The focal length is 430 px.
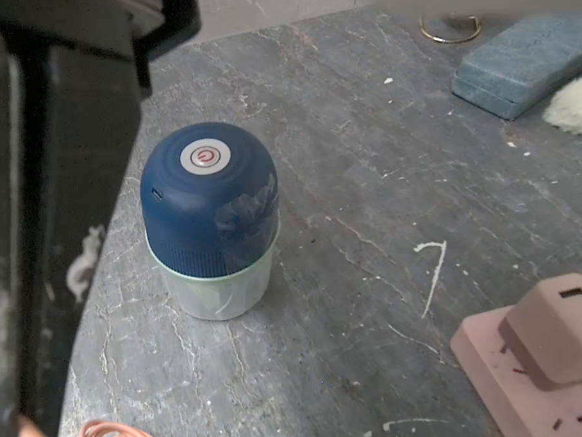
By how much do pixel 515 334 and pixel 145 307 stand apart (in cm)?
23.2

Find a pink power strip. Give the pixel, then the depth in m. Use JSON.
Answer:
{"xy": [572, 429], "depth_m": 0.259}

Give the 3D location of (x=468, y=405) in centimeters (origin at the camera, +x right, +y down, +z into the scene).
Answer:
(10.2, 10.7, 28.9)

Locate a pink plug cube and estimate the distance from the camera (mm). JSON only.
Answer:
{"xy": [565, 335], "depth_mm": 247}

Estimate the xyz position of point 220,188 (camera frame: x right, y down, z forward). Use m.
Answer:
(-0.041, -0.015, 0.235)

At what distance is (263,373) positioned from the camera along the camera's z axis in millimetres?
287

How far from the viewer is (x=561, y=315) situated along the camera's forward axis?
0.816ft

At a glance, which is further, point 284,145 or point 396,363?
point 284,145

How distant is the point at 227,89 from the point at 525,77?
26.7 cm

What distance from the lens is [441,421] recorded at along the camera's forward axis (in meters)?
0.28

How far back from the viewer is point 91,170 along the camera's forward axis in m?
0.07

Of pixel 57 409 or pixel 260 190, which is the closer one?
pixel 57 409

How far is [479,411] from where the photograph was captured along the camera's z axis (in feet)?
0.94

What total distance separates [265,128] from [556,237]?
248 millimetres

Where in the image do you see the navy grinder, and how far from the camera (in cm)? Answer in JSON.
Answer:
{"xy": [208, 195], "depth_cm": 23.3}

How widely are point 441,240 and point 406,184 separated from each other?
5.8 centimetres

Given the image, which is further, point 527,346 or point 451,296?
point 451,296

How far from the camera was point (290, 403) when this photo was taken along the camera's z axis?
27.6cm

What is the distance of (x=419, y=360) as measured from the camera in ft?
1.00

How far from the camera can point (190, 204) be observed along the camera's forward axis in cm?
23.3
